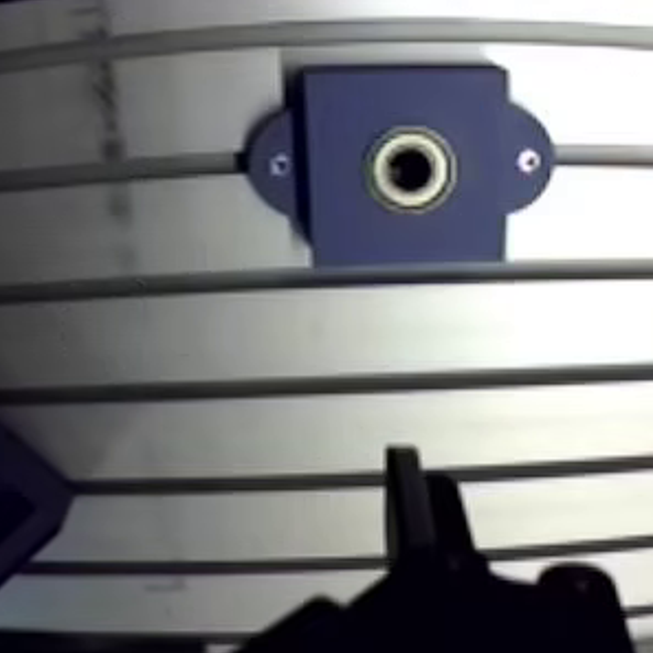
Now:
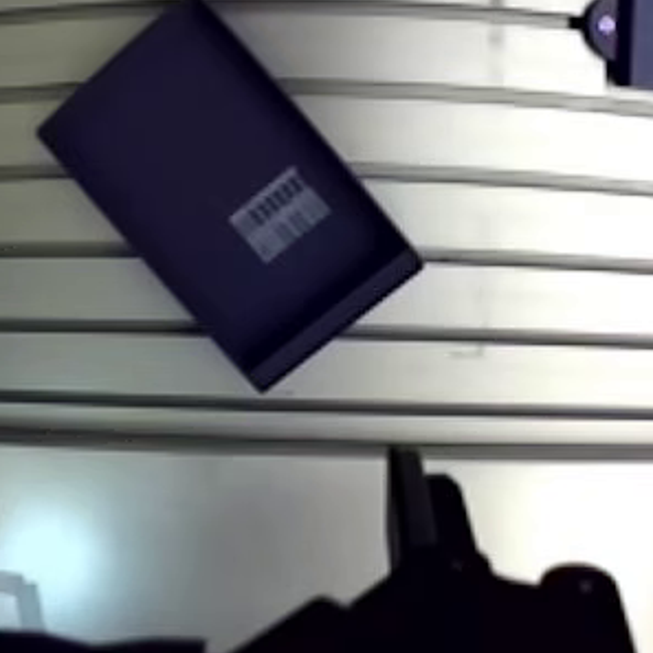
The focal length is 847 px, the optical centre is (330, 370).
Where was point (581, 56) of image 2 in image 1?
[250, 211]
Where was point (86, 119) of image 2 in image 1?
out of view
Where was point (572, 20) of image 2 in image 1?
[230, 159]
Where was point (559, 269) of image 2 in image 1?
[263, 491]
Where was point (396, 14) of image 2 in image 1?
out of view
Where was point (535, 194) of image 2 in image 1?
[212, 407]
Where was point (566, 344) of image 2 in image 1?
[290, 568]
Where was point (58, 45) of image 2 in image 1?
out of view
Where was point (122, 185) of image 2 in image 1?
out of view
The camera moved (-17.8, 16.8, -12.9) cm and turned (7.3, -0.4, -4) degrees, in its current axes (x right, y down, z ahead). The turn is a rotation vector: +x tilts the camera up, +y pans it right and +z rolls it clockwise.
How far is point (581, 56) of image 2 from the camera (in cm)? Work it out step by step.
In image 1: (250, 211)
Lens distortion: too large to triangulate
Depth by eye ~ 47.1 cm
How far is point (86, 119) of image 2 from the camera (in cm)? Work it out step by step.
In image 1: out of view, so can't triangulate
Depth by eye ~ 48.0 cm
